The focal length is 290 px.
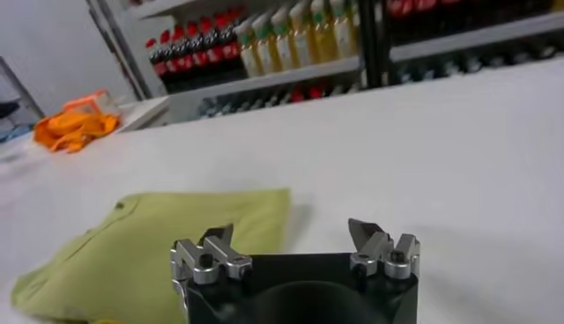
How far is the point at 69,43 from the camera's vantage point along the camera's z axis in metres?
2.039

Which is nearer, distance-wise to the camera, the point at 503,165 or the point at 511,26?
the point at 503,165

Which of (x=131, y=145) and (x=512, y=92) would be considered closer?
(x=512, y=92)

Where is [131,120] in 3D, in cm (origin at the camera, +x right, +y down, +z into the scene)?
(-48.1, -14.2, 91.1)

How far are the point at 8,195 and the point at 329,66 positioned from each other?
3.157 ft

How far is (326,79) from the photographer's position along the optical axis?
1.246 metres

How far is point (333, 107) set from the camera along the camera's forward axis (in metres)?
0.541

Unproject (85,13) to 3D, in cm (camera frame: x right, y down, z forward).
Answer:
(-129.7, -98.9, 188.6)

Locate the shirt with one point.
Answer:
[168,246]

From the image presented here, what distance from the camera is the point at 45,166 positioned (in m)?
0.753

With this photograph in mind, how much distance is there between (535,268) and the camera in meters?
0.216

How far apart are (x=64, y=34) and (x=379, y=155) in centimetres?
248.8

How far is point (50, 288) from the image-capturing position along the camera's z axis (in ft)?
0.919

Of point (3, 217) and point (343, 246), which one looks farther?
point (3, 217)

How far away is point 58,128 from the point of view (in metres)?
0.863

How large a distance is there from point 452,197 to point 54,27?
2644 millimetres

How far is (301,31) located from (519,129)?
826 mm

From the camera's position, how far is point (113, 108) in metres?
0.977
